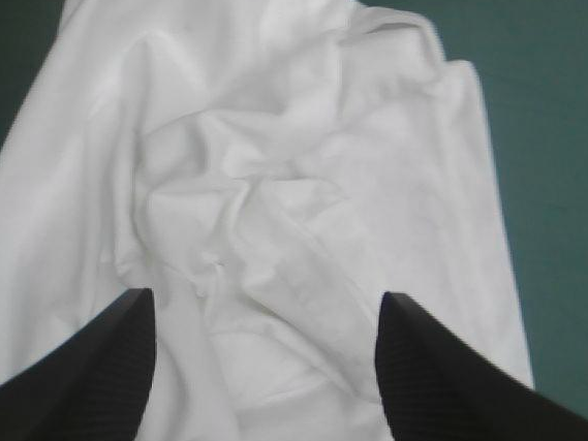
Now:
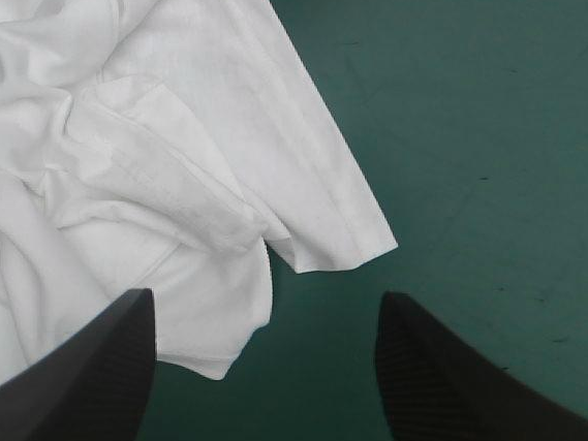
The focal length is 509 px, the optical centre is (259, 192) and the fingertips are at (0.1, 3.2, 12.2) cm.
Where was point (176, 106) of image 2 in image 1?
[354, 226]
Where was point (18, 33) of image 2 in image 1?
[231, 125]
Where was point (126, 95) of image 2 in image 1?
[304, 200]
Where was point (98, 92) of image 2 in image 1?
[276, 189]
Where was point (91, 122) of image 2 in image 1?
[264, 224]
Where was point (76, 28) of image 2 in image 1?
[290, 132]
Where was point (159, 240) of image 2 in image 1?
[297, 362]
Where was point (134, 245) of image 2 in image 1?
[272, 363]
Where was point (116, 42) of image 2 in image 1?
[313, 145]
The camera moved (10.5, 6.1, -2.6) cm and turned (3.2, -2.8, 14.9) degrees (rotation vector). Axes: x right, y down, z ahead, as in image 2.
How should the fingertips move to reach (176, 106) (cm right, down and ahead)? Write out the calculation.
Match in image 1: (354, 226)
Lens distortion: small
With the camera's turn undone = (354, 226) rotated by (-3.2, 2.8, -14.9) degrees = (390, 226)
Disparity in x = 390 - 176 = 214 px
Pixels from centre = 390 - 259 = 131 px
Depth = (focal length * move right - pixels from centre * move ahead) / disparity = (509 * 10.5 - 131 * (-2.6)) / 214 = (5344.5 - (-340.6)) / 214 = 5685.1 / 214 = 26.6 cm
Right of the camera = (x - centre x) * depth / focal length = (176 - 259) * 26.6 / 509 = -4.3 cm
Down from the camera = (y - centre y) * depth / focal length = (106 - 192) * 26.6 / 509 = -4.5 cm
From the fingertips = (right, down, depth) - fingertips = (-4.3, -4.5, 26.6) - (0.1, 3.2, 12.2) = (-4.4, -7.7, 14.4) cm
Between the fingers? no
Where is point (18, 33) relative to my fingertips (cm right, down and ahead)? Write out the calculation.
Match in image 1: (231, 125)
Lens distortion: small
With the camera's turn undone = (231, 125) rotated by (-3.2, 2.8, -14.9) degrees = (243, 160)
Disparity in x = 243 - 18 = 225 px
Pixels from centre = 243 - 259 = -16 px
Depth = (focal length * move right - pixels from centre * move ahead) / disparity = (509 * 10.5 - (-16) * (-2.6)) / 225 = (5344.5 - 41.6) / 225 = 5302.9 / 225 = 23.6 cm
Right of the camera = (x - centre x) * depth / focal length = (18 - 259) * 23.6 / 509 = -11.2 cm
Down from the camera = (y - centre y) * depth / focal length = (33 - 192) * 23.6 / 509 = -7.4 cm
From the fingertips = (right, down, depth) - fingertips = (-11.2, -7.4, 23.6) - (0.1, 3.2, 12.2) = (-11.3, -10.6, 11.4) cm
Between the fingers? no
